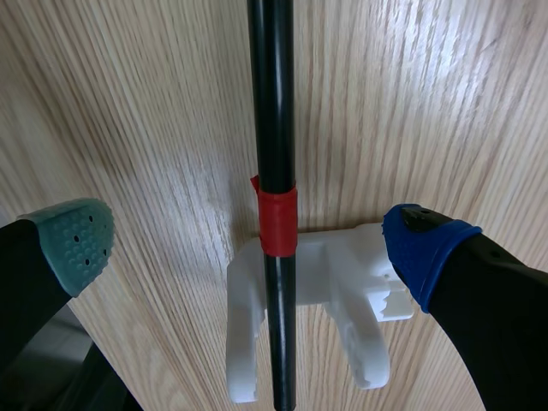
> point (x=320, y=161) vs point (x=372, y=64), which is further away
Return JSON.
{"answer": "point (x=320, y=161)"}
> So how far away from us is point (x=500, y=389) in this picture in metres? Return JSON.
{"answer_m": 0.067}
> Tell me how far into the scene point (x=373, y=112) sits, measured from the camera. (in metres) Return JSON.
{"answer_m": 0.121}
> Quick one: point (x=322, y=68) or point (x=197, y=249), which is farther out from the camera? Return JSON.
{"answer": "point (x=197, y=249)"}
